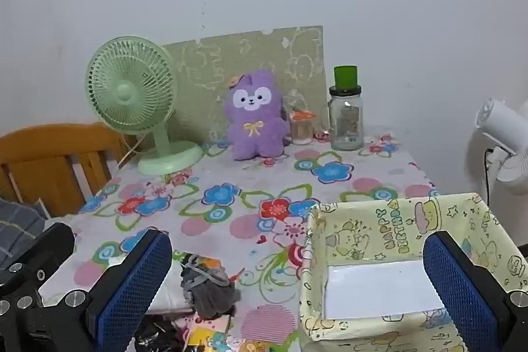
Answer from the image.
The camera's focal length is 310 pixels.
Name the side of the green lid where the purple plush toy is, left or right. left
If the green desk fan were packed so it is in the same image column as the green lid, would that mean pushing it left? no
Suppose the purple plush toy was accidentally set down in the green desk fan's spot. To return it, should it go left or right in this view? right
